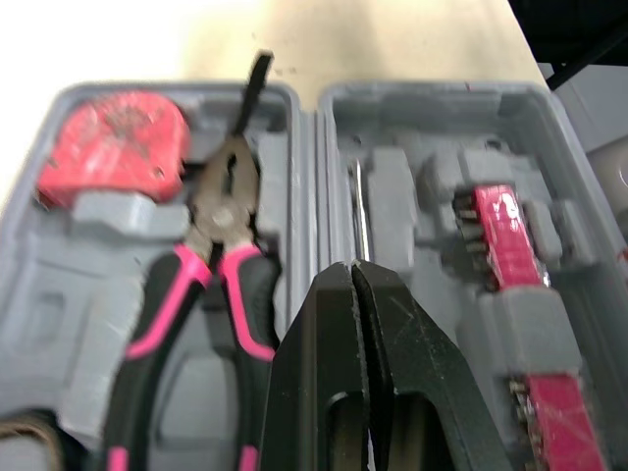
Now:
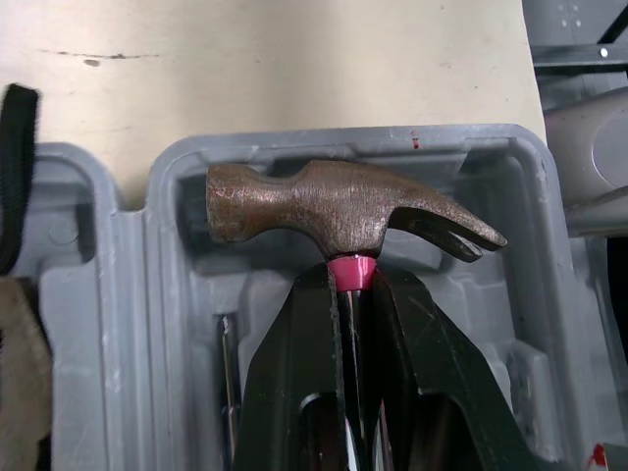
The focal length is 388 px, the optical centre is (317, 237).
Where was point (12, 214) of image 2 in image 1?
[246, 107]
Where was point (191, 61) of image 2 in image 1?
[335, 67]
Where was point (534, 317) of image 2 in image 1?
[566, 182]
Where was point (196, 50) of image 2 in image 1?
[338, 63]
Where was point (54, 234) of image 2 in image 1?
[261, 125]
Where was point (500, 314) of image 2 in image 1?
[543, 190]
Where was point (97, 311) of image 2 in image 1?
[286, 152]
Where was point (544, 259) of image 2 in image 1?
[565, 142]
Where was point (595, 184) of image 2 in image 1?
out of view
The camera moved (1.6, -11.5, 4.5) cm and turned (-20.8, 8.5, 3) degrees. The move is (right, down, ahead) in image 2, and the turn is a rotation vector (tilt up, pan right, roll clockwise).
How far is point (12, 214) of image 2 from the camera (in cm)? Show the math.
Same point in image 1: (246, 107)
Lens distortion: too large to triangulate
Estimated depth ≈ 9.9 cm
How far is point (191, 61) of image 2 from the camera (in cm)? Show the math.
Same point in image 1: (335, 67)
Lens distortion: small
Without the rotation = (335, 67) rotated by (20.8, -8.5, -3) degrees = (257, -145)
Disparity in y = -145 - 61 = -206 px
Pixels from centre = -145 - 237 = -382 px
Depth = (focal length * move down - pixels from centre * move ahead) / disparity = (388 * (-11.5) - (-382) * 4.5) / (-206) = (-4462 - (-1719)) / (-206) = -2743 / (-206) = 13.3 cm
